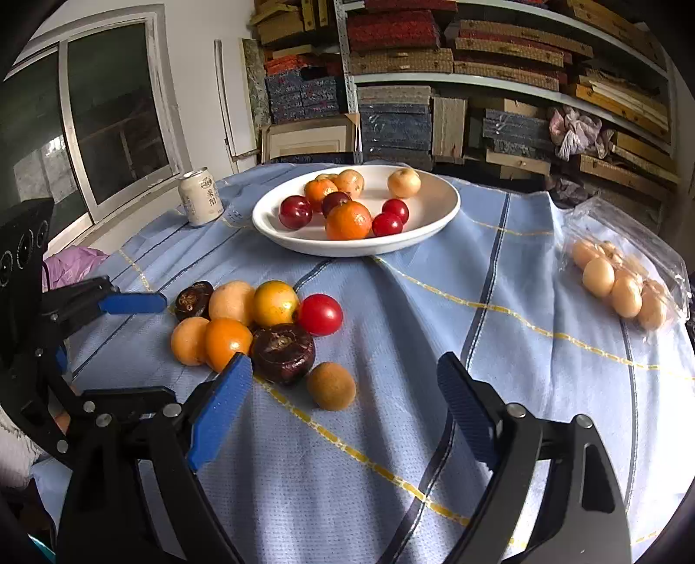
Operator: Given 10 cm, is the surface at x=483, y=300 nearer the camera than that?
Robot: Nope
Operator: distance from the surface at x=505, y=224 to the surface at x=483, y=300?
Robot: About 17.1 cm apart.
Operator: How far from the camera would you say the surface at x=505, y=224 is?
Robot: The surface at x=505, y=224 sits about 30.3 cm away.
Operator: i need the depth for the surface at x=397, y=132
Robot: Roughly 124.8 cm from the viewpoint.
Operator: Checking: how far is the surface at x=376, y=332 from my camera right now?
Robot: It's about 19.2 cm away.
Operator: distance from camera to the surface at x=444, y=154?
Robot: Depth: 121.7 cm.
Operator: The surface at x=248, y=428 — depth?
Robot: Depth: 14.0 cm.
